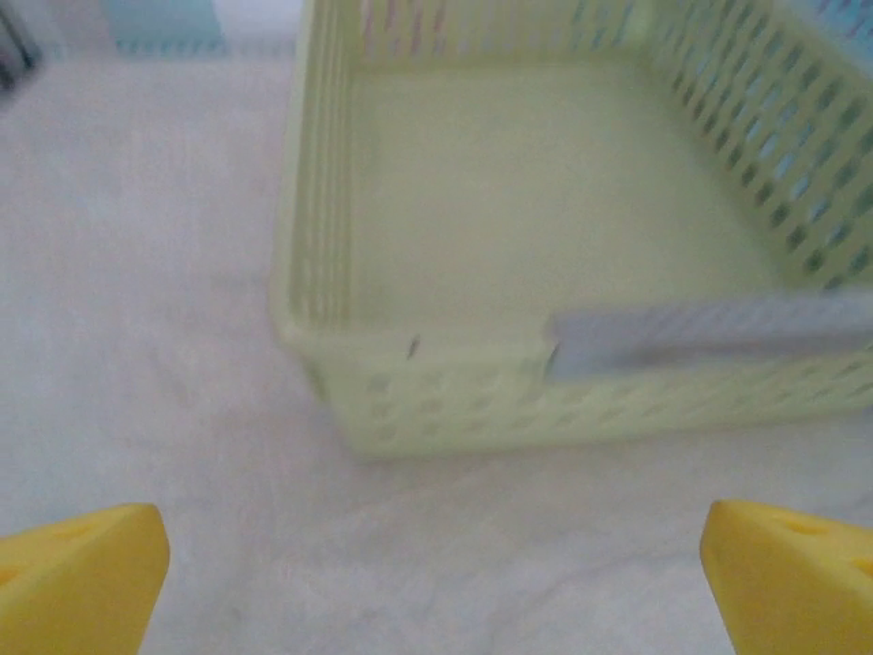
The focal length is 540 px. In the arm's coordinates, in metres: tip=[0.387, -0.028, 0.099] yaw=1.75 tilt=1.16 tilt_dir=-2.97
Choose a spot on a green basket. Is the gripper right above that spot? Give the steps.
Green basket: at (437, 396)
Going straight down, the gripper lands at: (430, 633)
Gap right in the image ≈ 0.002 m
Gap up in the image ≈ 0.046 m
Image right, in the arm's axes = (cos(yaw), sin(yaw)) = (cos(1.75), sin(1.75)) = (-0.178, 0.984)
Image up, in the arm's axes = (-sin(yaw), cos(yaw)) = (-0.984, -0.178)
Move = gap right × image right + gap up × image up = 0.002 × (-0.178, 0.984) + 0.046 × (-0.984, -0.178) = (-0.046, -0.006) m
New position = tip + move = (0.387, -0.028) + (-0.046, -0.006) = (0.341, -0.034) m
Length of the move = √((-0.046)² + (-0.006)²) = 0.046 m
Lined up (within 0.02 m)? 0.046 ≥ 0.02, so no
